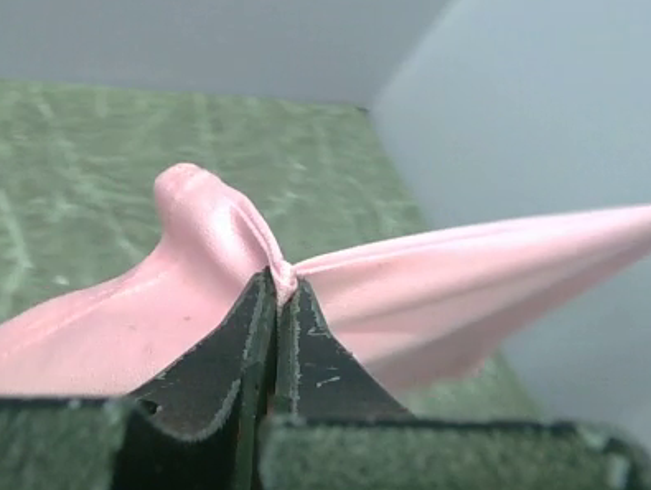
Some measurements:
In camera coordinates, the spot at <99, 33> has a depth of 0.78 meters.
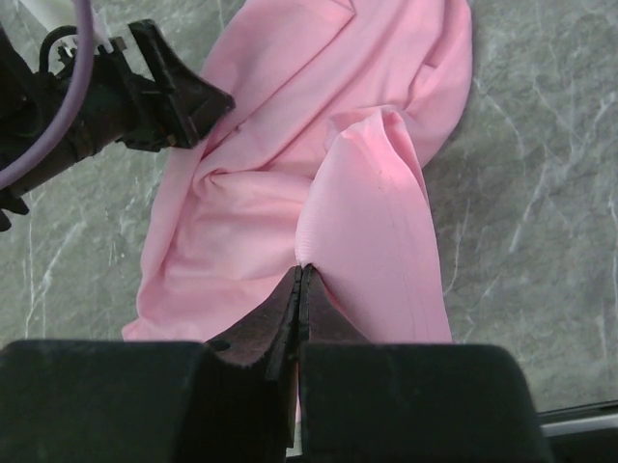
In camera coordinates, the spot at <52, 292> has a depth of 0.47 meters.
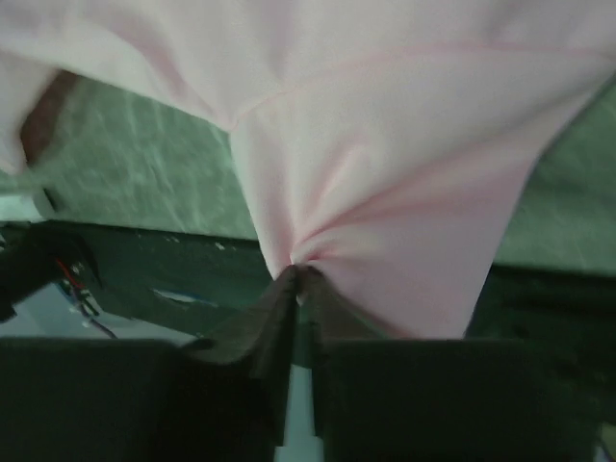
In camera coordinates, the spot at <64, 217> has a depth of 0.40 meters.
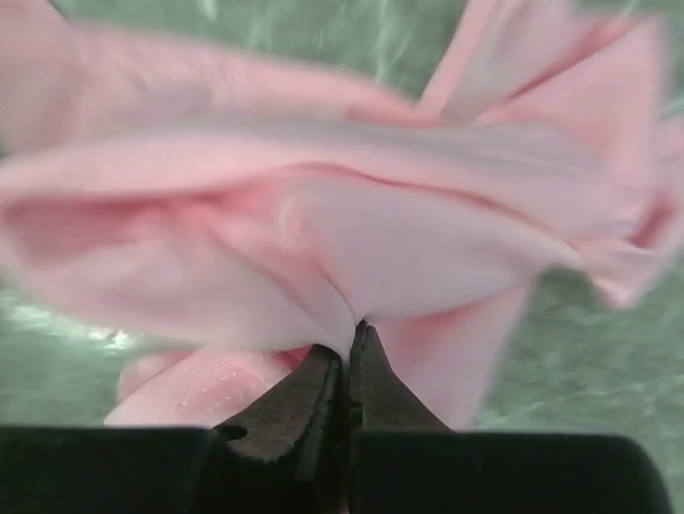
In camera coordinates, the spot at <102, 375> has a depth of 0.28 meters.
